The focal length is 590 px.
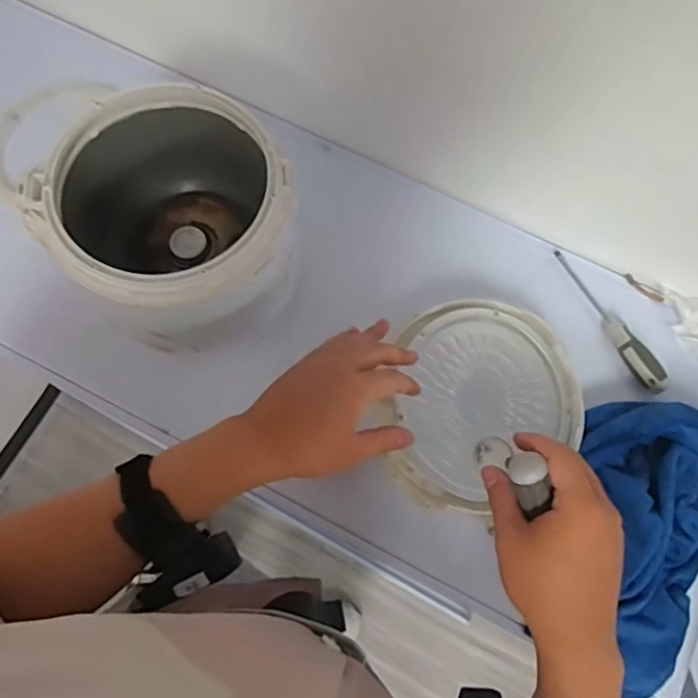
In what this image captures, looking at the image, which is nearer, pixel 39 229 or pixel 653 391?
pixel 39 229

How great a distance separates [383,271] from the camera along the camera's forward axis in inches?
26.80

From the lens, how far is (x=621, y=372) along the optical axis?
0.643m

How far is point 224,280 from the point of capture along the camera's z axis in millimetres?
460

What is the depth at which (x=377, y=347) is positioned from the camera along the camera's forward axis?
0.484 m

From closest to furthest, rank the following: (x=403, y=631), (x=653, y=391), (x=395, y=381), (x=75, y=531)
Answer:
(x=75, y=531) → (x=395, y=381) → (x=653, y=391) → (x=403, y=631)

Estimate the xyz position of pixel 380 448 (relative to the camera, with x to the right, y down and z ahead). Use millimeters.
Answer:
(25, 79, 465)

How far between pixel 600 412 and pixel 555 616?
0.879ft

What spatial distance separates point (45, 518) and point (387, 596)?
1171 mm

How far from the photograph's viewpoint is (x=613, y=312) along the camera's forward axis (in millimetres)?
672

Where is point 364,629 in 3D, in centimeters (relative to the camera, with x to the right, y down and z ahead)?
(3.6, 67.8, 141.6)

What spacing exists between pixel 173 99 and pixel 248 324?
0.677 feet

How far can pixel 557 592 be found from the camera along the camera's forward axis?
1.205ft

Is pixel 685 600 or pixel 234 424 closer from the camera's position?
pixel 234 424

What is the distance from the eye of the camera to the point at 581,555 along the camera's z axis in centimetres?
36.6

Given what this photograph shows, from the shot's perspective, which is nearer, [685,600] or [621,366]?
[685,600]

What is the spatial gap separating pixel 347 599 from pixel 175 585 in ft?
3.677

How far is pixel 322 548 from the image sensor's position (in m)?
1.448

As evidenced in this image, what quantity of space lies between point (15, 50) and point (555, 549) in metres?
0.941

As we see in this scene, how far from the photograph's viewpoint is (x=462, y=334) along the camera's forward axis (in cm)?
59.1

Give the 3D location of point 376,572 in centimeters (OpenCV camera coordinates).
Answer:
(6.7, 54.6, 143.3)

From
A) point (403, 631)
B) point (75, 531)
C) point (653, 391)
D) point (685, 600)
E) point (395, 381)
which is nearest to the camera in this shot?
point (75, 531)

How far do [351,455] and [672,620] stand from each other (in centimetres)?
33.1
